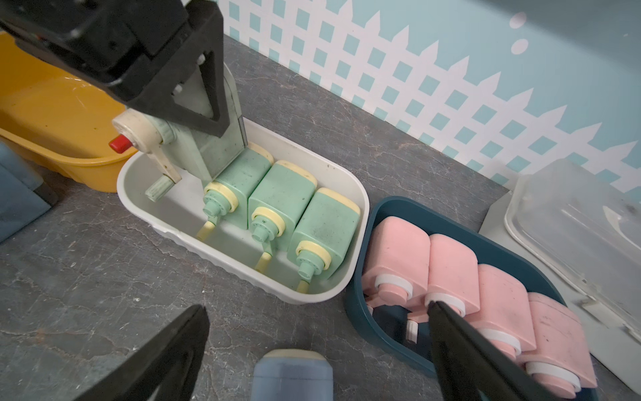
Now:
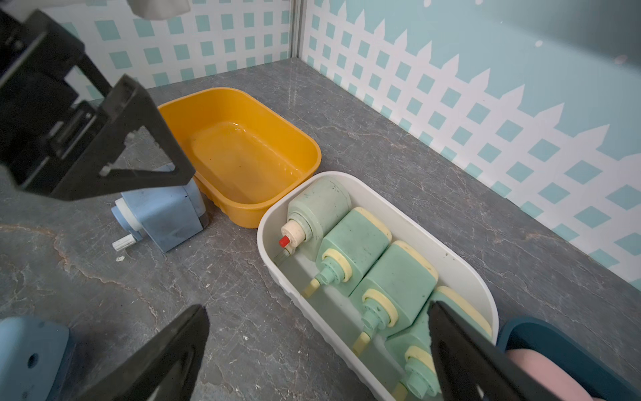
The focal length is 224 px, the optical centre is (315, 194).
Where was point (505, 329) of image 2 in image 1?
[374, 209]
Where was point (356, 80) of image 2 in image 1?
[235, 22]
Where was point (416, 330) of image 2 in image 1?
[300, 227]
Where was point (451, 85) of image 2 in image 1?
[324, 18]
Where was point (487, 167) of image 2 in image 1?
[368, 96]
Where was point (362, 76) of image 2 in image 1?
[240, 17]
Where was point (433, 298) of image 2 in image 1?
[313, 199]
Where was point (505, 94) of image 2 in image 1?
[367, 22]
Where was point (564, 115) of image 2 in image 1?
[410, 36]
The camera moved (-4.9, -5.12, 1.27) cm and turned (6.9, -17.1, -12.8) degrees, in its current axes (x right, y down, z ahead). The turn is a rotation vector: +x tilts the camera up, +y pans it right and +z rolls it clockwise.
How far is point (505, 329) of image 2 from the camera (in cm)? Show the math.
Match in image 1: (374, 209)
Lens distortion: small, but non-square pixels can throw off triangulation
Depth by eye ≈ 21.5 cm
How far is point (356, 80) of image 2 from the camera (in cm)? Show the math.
Match in image 1: (235, 22)
Lens distortion: small, but non-square pixels can throw off triangulation
Depth by eye ≈ 60.7 cm
